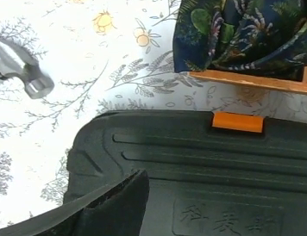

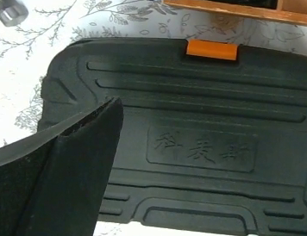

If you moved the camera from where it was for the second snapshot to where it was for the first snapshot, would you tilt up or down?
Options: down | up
up
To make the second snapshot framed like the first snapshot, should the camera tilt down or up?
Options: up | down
up
